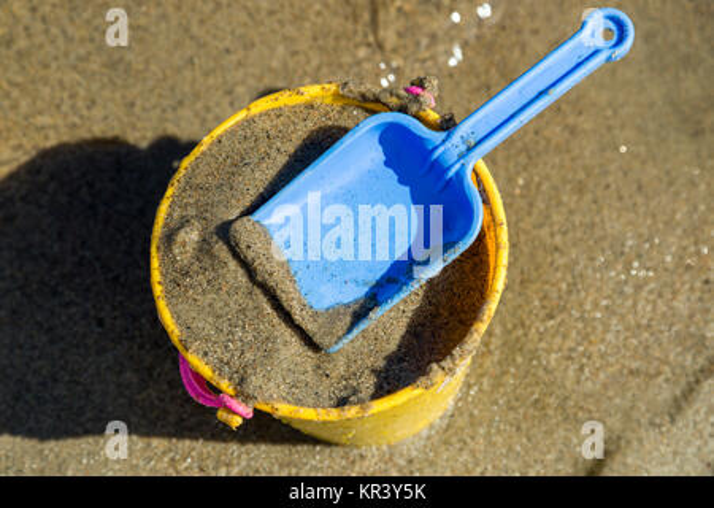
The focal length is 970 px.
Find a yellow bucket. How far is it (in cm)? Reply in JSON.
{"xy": [386, 408], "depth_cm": 43.1}
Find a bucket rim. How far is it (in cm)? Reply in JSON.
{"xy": [376, 404], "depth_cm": 42.9}
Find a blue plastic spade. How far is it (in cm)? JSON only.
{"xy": [413, 186], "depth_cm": 47.4}
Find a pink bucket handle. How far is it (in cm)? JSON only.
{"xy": [208, 394], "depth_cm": 46.3}
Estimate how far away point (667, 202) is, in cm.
55.9
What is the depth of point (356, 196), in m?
0.473
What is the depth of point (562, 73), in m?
0.441
